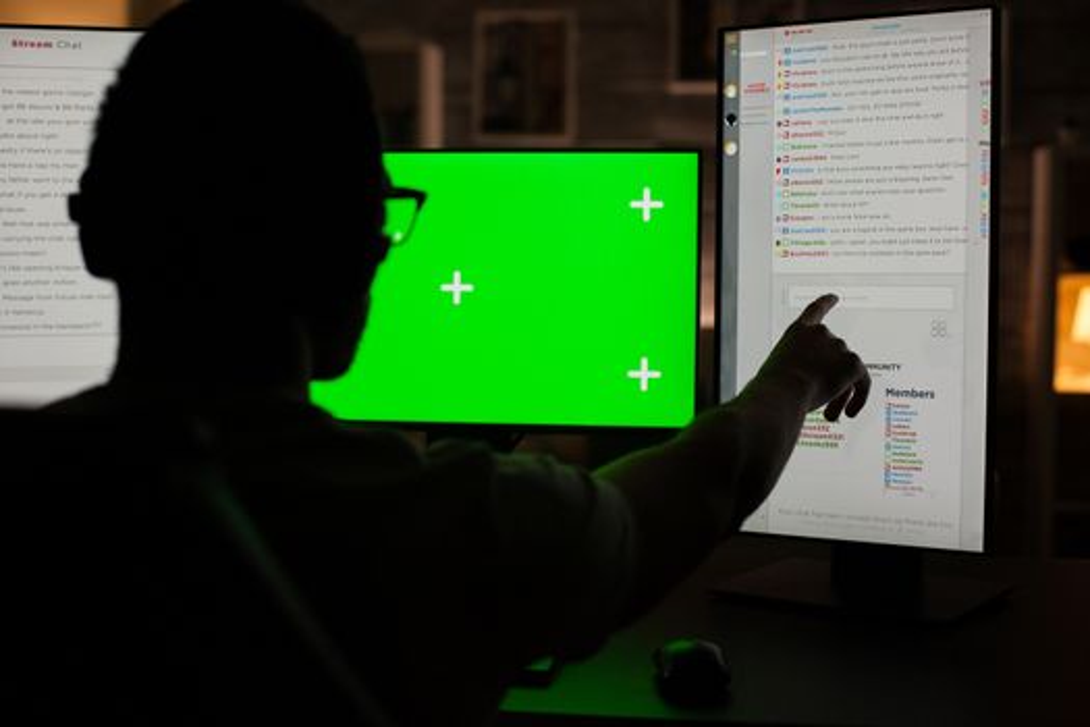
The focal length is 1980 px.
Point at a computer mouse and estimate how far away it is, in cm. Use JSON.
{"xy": [692, 671], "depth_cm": 182.5}
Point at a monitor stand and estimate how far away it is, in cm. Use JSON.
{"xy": [866, 584], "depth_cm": 215.3}
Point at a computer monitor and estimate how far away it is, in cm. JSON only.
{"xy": [877, 241], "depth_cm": 212.3}
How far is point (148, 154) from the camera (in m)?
1.482
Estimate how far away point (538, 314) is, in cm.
231.7
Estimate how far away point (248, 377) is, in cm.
150.8
